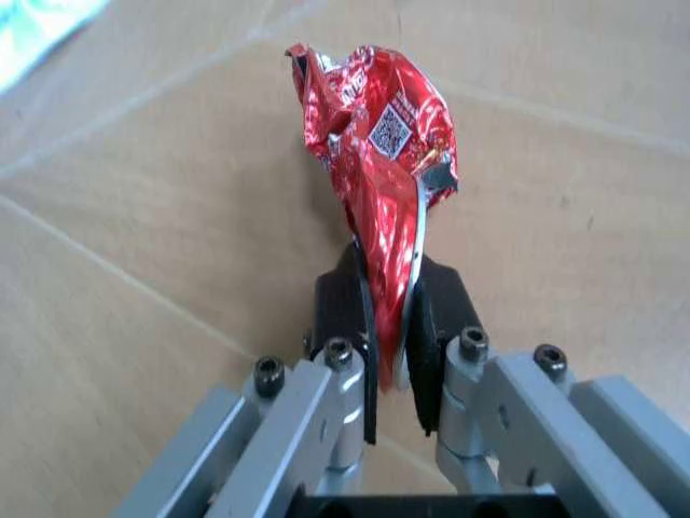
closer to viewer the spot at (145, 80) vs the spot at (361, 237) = spot at (361, 237)
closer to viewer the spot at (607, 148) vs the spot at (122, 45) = spot at (607, 148)
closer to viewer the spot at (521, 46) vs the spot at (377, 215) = spot at (377, 215)
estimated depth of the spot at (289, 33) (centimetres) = 23.0
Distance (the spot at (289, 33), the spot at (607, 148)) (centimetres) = 19.0
